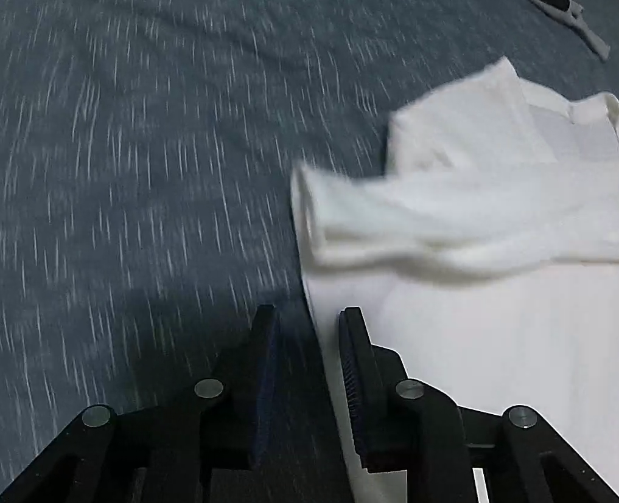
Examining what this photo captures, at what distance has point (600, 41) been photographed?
333 mm

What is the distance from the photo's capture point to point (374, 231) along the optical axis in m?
0.13

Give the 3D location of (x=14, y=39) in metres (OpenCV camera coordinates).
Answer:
(-0.156, -0.106, 0.125)

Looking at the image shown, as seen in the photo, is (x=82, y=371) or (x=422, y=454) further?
(x=82, y=371)

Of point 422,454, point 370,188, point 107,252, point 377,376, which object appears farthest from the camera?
point 370,188

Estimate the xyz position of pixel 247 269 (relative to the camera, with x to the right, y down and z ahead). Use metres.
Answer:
(-0.020, 0.006, 0.121)

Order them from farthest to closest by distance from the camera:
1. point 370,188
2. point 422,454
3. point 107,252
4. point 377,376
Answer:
1. point 370,188
2. point 107,252
3. point 377,376
4. point 422,454

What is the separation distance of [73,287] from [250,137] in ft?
0.28

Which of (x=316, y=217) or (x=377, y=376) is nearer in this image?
(x=377, y=376)

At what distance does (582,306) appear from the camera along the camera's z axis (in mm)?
153

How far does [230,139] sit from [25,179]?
0.272 feet

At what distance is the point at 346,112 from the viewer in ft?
0.52

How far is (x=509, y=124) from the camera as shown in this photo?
0.17 m

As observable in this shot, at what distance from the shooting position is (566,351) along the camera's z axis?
0.459ft

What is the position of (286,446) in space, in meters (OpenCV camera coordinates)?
(-0.007, 0.061, 0.106)

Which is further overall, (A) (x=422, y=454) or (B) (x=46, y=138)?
(B) (x=46, y=138)

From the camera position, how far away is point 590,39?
1.051 feet

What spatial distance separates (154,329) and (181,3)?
16.6 cm

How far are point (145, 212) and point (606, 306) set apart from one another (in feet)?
0.75

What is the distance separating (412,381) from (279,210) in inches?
2.99

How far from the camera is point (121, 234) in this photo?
0.11 metres

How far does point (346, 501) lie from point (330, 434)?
0.03 m

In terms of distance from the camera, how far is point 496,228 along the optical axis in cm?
14.5
